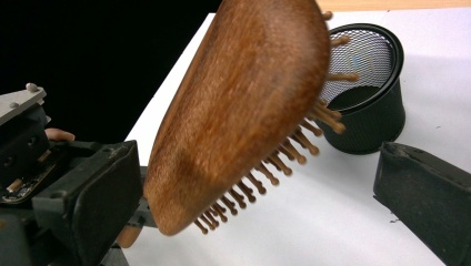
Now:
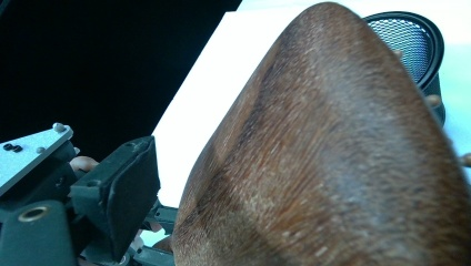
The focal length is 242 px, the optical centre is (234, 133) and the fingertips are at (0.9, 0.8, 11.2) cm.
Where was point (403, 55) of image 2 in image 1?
[371, 63]
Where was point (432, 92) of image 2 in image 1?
[395, 95]
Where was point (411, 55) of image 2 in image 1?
[378, 63]
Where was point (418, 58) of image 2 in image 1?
[383, 65]
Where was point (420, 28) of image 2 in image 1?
[385, 39]
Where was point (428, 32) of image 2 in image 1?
[391, 44]
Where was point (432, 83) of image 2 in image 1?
[394, 87]
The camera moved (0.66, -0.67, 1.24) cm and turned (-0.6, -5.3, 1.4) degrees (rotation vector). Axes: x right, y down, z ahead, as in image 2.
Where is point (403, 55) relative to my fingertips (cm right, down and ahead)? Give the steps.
Same point in image 1: (371, 63)
Lens distortion: small
With the camera's turn undone = (371, 63) rotated by (0.6, 5.3, -1.4) degrees = (401, 52)
Disparity in y = 52 - 55 = -3 px, too small to triangulate
Estimated depth ≈ 18.8 cm
Right of the camera ≈ 13.3 cm
Down from the camera ≈ -6.1 cm
From the fingertips = (right, down, depth) - fingertips = (13.3, -6.1, 18.8) - (0.9, 0.8, 11.2) = (12.4, -6.9, 7.6) cm
Between the fingers? no
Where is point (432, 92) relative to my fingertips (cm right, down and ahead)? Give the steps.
Same point in image 1: (395, 95)
Lens distortion: small
With the camera's turn undone = (395, 95) rotated by (0.6, 5.3, -1.4) degrees = (429, 85)
Disparity in y = 85 - 92 = -7 px, too small to triangulate
Estimated depth ≈ 16.8 cm
Right of the camera ≈ 13.9 cm
Down from the camera ≈ -2.9 cm
From the fingertips = (right, down, depth) - fingertips = (13.9, -2.9, 16.8) - (0.9, 0.8, 11.2) = (13.0, -3.7, 5.6) cm
Between the fingers? no
